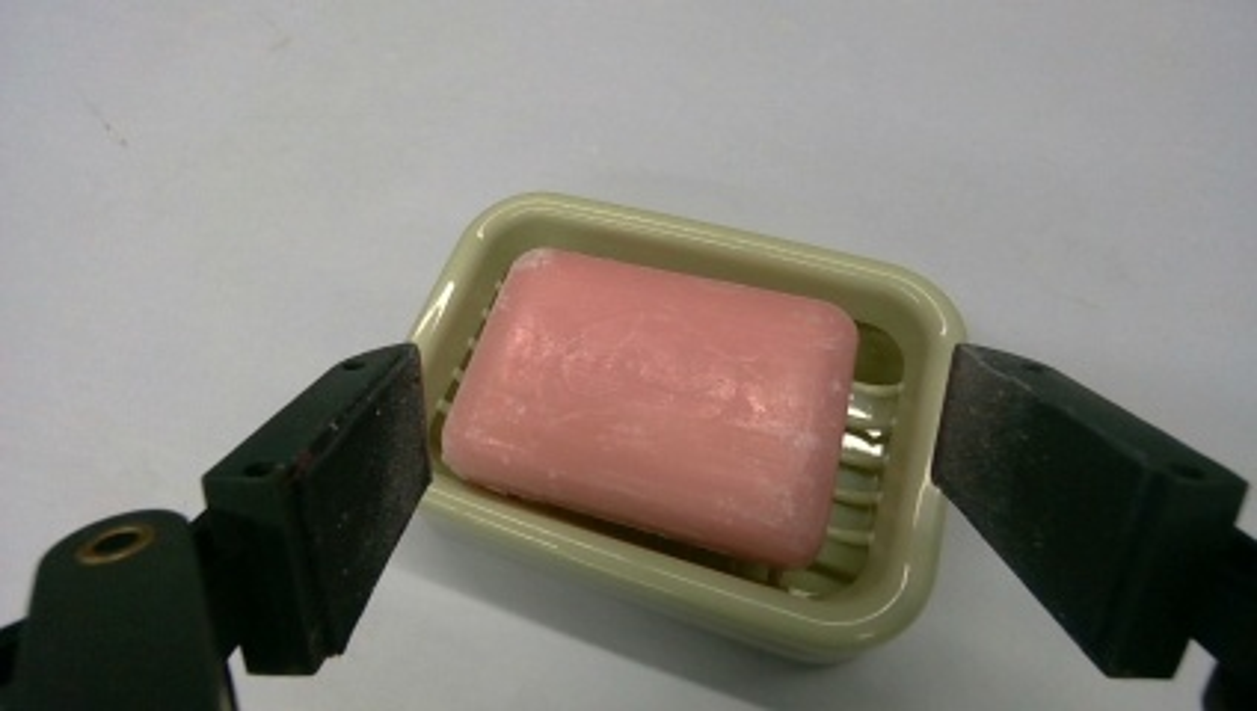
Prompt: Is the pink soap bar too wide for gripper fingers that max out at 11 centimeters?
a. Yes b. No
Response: b

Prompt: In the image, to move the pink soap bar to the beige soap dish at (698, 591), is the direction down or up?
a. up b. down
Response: b

